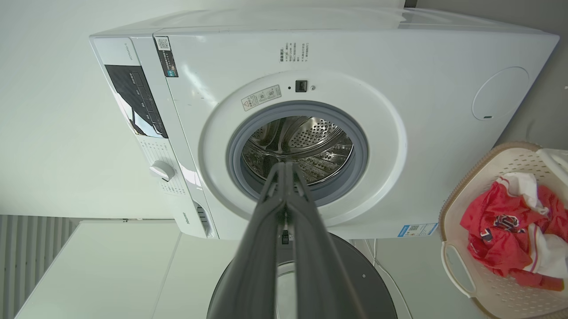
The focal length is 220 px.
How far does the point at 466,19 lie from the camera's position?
0.458 meters

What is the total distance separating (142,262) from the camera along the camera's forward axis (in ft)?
4.468

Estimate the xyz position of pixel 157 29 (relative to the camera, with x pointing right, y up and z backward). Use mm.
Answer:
(-212, 219, -371)

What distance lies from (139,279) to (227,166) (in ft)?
4.048

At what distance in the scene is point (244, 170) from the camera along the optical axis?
57.7 centimetres

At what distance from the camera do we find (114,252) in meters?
1.427

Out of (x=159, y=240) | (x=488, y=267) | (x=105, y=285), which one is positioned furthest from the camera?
(x=159, y=240)

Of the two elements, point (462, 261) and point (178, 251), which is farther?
point (178, 251)

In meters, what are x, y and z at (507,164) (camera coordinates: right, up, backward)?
(0.419, -0.016, -0.388)

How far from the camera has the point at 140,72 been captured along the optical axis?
1.295ft

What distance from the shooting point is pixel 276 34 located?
1.137 ft

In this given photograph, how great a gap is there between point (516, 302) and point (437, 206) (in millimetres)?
277

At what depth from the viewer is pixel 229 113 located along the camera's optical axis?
45.4 centimetres

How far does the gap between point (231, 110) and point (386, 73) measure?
0.299 m

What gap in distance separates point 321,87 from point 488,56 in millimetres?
297

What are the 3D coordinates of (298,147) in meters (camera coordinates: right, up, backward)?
(0.073, 0.037, -0.931)

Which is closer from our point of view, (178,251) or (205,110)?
(205,110)

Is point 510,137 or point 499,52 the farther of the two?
point 510,137

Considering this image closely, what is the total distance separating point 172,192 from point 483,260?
734 mm

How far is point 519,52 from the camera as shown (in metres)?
0.364

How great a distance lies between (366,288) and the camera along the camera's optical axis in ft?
1.815

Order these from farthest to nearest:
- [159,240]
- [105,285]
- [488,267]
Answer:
[159,240] > [105,285] > [488,267]

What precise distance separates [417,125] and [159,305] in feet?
4.785
